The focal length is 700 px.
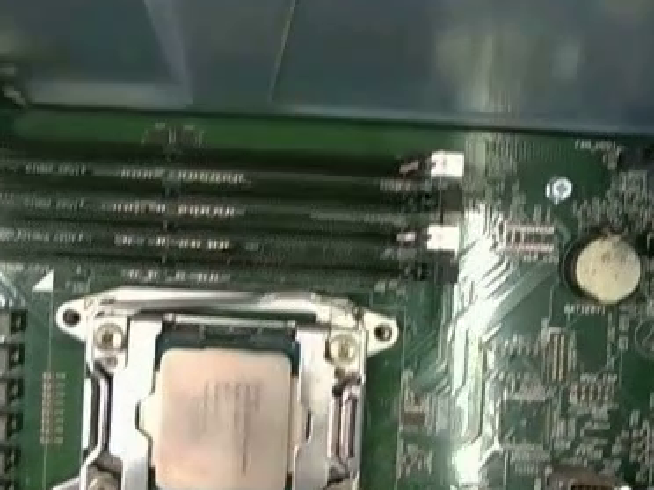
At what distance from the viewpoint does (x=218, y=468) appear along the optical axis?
200 mm

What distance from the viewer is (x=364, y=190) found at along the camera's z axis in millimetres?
214

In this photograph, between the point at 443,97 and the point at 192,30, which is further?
the point at 443,97

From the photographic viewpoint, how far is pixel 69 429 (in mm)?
201

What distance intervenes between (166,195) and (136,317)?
3.7 centimetres

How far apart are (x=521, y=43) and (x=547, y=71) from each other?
2.1cm

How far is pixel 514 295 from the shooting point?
0.22m

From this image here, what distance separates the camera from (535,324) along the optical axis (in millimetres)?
223

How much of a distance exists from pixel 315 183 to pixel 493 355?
0.249 ft

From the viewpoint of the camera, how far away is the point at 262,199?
210 millimetres

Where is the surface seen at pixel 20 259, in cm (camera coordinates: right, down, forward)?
(-9.2, 0.4, 20.0)

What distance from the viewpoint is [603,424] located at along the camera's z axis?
0.740 feet

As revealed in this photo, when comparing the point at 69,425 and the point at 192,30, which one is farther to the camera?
the point at 69,425

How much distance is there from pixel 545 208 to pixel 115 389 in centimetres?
14.2

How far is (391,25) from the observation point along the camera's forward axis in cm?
13.5

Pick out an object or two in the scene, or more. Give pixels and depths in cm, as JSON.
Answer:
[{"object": "cpu cover", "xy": [109, 417], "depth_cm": 19.9}]

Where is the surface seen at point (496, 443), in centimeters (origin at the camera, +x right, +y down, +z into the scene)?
(5.1, 6.1, 22.0)

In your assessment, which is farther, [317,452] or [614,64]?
[317,452]
